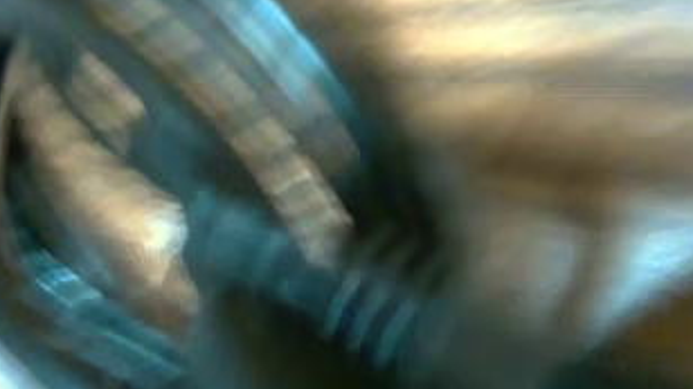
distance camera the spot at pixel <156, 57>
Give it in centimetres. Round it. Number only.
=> 10
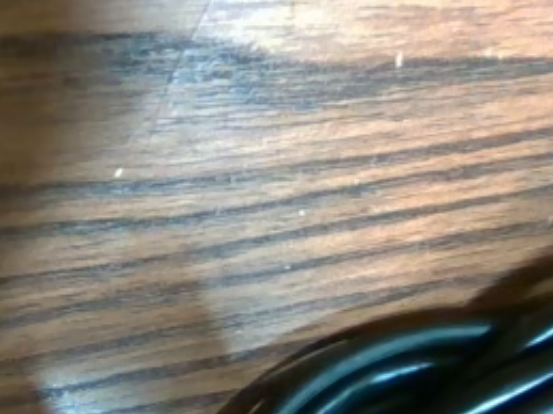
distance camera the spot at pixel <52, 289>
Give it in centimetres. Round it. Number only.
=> 8
